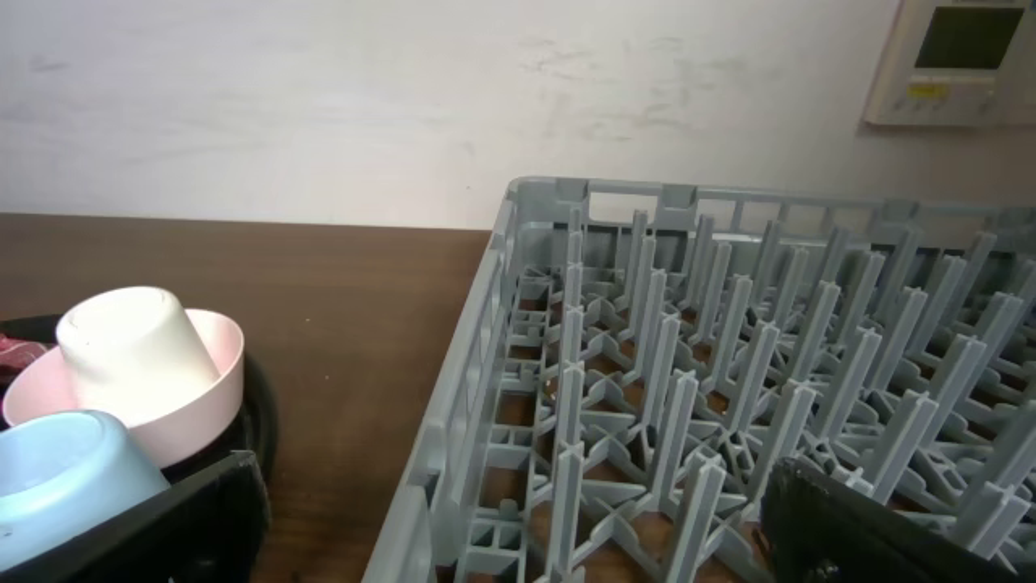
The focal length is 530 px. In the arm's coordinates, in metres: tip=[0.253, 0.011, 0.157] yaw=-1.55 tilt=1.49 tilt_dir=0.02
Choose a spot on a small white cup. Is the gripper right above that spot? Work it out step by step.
Small white cup: at (141, 370)
Where the gripper would land: below the picture
Gap right in the picture: about -0.212 m
Gap up in the picture: about 0.168 m
Picture right, in the arm's axes = (cos(yaw), sin(yaw)) = (cos(-1.55), sin(-1.55)) = (0.021, -1.000)
Picture up, in the arm's axes = (-sin(yaw), cos(yaw)) = (1.000, 0.021)
Move = gap right * picture right + gap up * picture up = -0.212 * (0.021, -1.000) + 0.168 * (1.000, 0.021) = (0.164, 0.216) m
Goal = tip + move = (0.253, 0.011) + (0.164, 0.216) = (0.417, 0.227) m
Distance to move = sqrt(0.164^2 + 0.216^2) = 0.271 m
Lined up (within 0.02 m)? 0.271 >= 0.02, so no
